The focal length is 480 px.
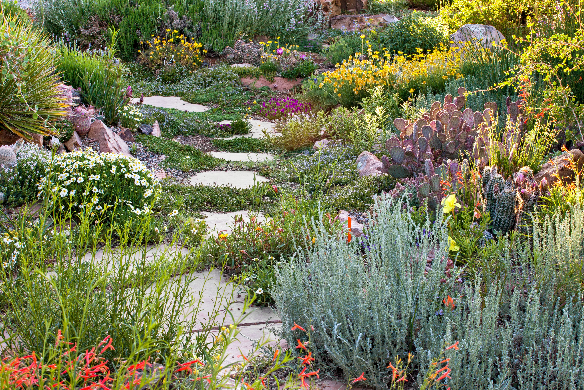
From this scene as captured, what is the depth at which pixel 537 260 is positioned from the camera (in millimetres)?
2412

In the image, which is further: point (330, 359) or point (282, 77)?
point (282, 77)

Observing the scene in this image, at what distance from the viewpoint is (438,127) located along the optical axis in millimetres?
4587

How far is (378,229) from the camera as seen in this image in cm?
248

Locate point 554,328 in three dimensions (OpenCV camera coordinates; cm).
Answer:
(119, 60, 216)

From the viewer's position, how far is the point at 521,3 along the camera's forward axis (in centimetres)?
1257

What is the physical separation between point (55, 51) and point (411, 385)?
5597 mm

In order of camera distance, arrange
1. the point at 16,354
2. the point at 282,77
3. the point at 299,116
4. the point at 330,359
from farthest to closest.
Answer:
the point at 282,77
the point at 299,116
the point at 330,359
the point at 16,354

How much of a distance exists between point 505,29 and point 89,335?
13853mm

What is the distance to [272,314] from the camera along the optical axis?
2.81 metres

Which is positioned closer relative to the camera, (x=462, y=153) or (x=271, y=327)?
(x=271, y=327)

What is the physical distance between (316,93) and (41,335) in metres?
7.50

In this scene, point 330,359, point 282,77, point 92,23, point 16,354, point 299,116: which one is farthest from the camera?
point 92,23

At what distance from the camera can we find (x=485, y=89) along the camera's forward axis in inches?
210

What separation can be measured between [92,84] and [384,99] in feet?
13.1

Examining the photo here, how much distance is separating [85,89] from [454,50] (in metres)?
6.45

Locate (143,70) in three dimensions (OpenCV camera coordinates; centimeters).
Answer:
(-373, -311, 1201)

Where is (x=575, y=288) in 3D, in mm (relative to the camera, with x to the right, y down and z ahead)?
(1390, 460, 2345)

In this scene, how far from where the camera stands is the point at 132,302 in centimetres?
191

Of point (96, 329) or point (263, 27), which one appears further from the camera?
point (263, 27)

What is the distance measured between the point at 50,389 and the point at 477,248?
2.35m

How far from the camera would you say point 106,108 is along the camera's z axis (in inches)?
245

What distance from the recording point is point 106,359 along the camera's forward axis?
1.80 meters
